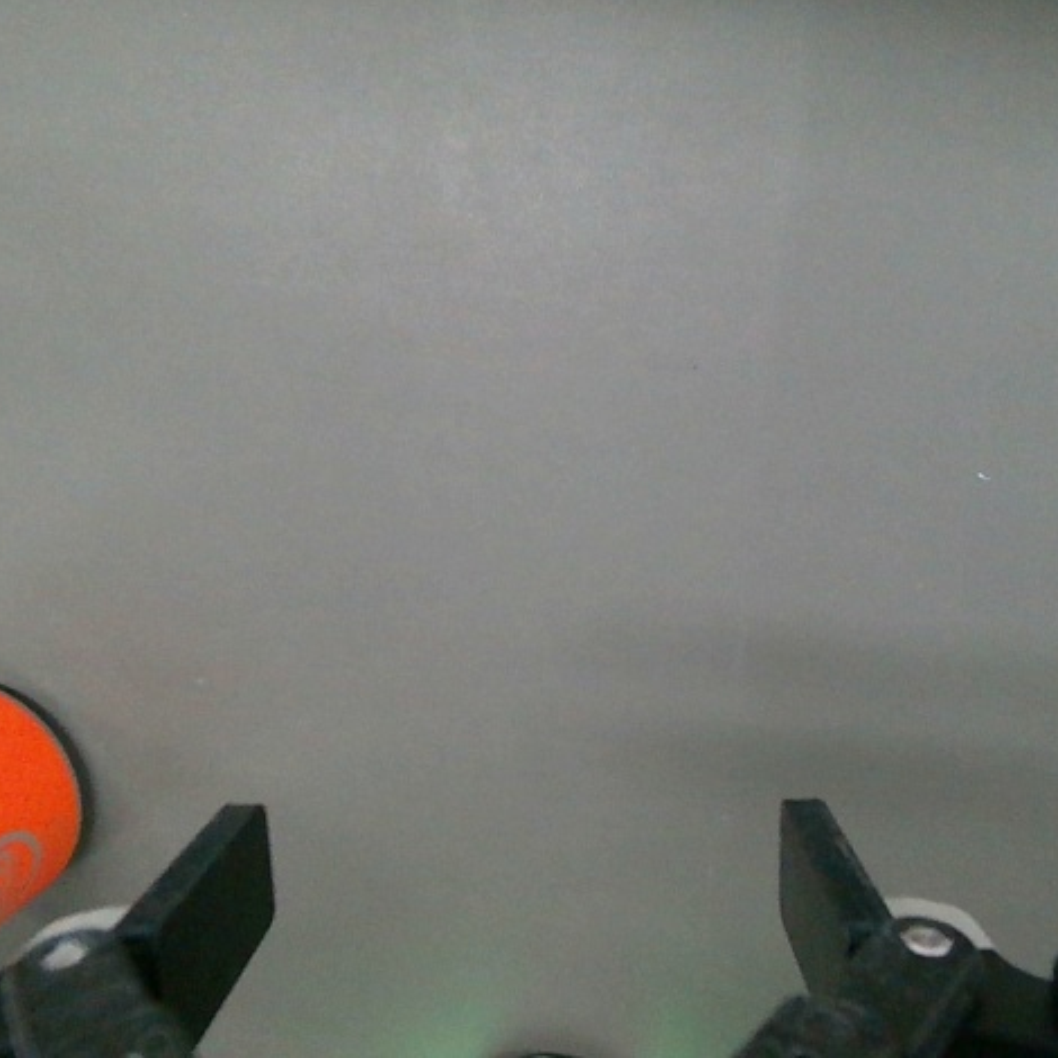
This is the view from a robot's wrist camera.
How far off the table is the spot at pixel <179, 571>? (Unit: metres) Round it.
0.00 m
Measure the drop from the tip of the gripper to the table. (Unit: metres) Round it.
0.41 m
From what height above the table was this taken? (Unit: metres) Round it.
0.56 m
